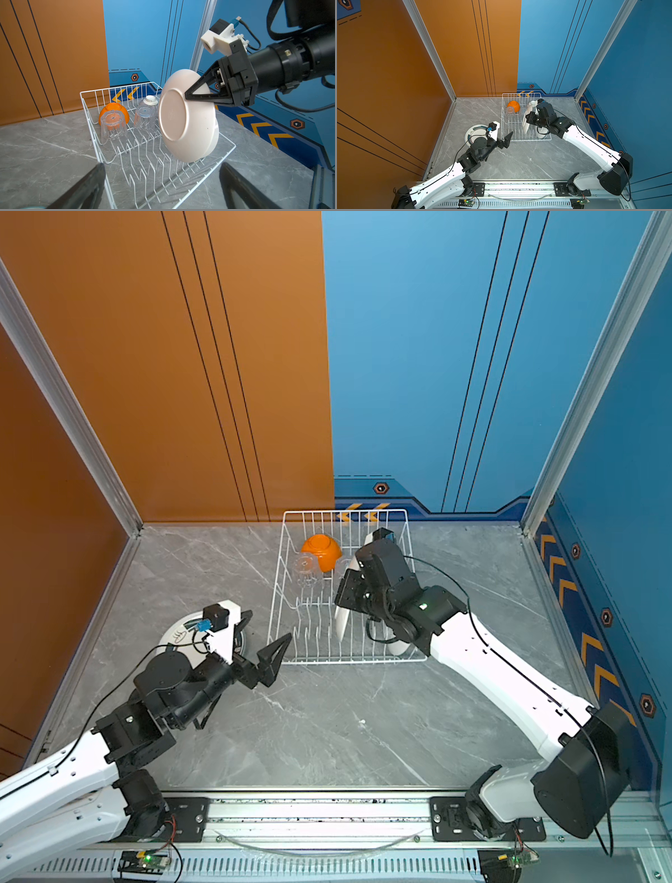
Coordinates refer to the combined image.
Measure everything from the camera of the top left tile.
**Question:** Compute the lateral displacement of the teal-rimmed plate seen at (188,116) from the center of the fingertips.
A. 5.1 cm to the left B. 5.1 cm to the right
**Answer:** B

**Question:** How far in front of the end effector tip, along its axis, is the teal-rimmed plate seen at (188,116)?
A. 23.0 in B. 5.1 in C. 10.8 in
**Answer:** B

